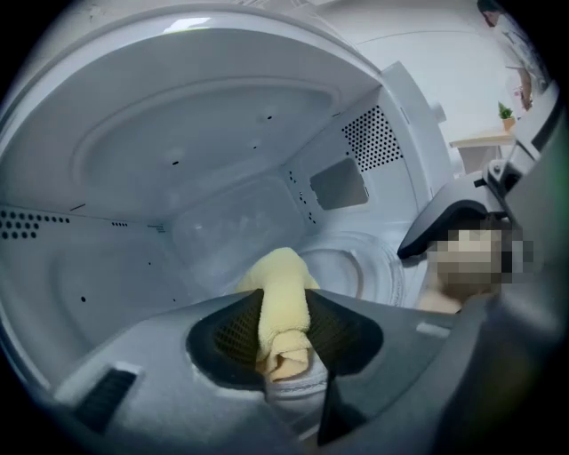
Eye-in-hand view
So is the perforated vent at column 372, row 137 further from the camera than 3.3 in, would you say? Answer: yes
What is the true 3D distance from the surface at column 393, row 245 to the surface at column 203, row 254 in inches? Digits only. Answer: 12.2
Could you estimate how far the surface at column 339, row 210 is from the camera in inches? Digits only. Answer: 9.1
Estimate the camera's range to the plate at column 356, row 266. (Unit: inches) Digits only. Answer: 5.7
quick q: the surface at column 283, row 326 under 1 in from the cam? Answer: no
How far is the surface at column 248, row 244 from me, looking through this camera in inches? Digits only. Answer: 11.0
